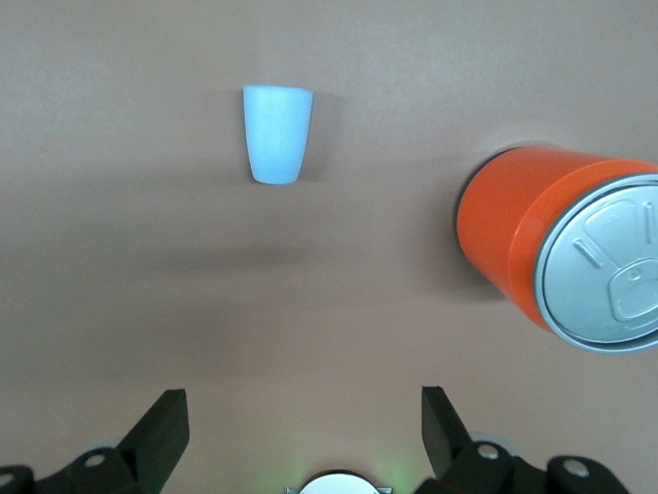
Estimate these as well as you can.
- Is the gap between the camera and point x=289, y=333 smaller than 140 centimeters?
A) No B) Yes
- B
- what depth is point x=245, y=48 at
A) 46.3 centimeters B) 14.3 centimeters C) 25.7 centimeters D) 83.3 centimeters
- A
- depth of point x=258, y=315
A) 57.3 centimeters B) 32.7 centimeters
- A
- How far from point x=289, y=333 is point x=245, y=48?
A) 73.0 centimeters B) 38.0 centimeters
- B
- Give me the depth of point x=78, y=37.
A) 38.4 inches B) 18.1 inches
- B
